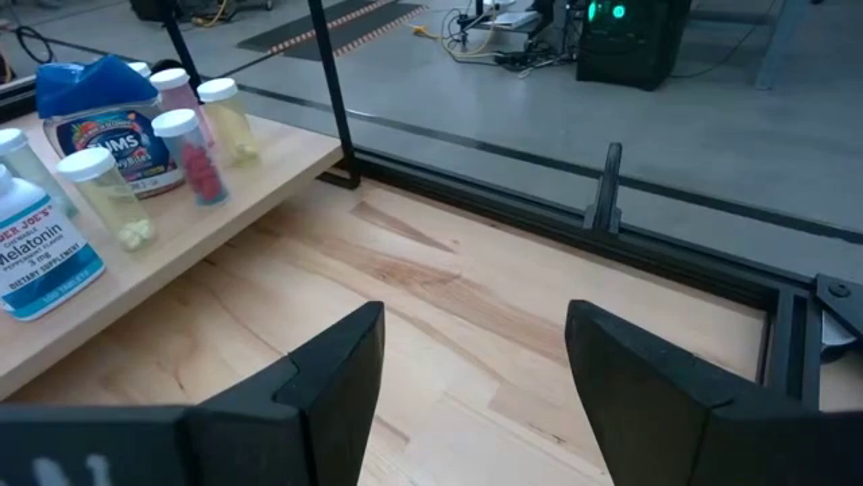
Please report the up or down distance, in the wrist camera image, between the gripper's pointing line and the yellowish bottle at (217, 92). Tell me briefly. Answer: Moving 4.7 cm up aligns it.
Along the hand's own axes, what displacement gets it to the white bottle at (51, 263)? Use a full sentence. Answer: You'd move 22.0 cm to the left, 3.6 cm down and 11.9 cm forward.
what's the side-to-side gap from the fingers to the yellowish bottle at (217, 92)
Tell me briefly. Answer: It comes to 17.2 cm to the left.
